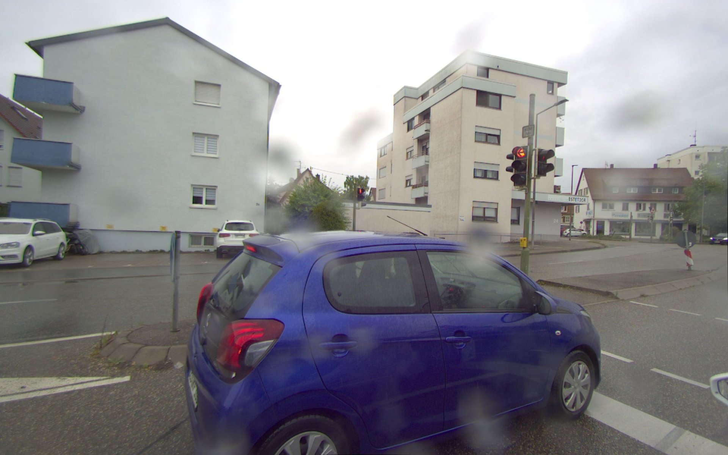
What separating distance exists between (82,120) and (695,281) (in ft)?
81.8

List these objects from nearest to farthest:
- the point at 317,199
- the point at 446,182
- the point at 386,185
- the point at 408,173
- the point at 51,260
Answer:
the point at 51,260 → the point at 317,199 → the point at 446,182 → the point at 408,173 → the point at 386,185

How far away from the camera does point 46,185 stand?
1745 cm

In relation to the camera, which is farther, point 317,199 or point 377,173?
point 377,173

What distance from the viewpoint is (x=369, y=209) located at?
19835 millimetres

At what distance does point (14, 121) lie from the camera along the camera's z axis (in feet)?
97.3

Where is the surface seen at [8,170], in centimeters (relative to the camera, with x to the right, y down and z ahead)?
(-2843, -457, 2963)

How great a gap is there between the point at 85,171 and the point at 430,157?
24934mm

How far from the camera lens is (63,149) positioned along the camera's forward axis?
16.7 metres

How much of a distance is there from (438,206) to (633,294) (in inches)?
933

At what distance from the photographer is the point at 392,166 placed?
41.5m

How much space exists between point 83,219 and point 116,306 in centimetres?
431

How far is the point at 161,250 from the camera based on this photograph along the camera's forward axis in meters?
19.1

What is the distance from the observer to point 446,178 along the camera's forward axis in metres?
30.7

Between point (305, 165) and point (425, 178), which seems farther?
point (305, 165)

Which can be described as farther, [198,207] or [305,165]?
[305,165]

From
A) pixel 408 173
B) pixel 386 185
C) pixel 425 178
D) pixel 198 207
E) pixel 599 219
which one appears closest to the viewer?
pixel 198 207

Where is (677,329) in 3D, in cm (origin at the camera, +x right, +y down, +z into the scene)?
(1041, 321, 1253)

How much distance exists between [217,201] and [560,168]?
99.8 ft

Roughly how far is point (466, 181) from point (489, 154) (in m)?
3.03

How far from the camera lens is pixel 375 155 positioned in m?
52.1

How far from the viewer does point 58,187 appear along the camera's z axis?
17592 mm

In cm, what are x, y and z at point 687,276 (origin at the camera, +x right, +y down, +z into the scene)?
(926, 127, 1079)
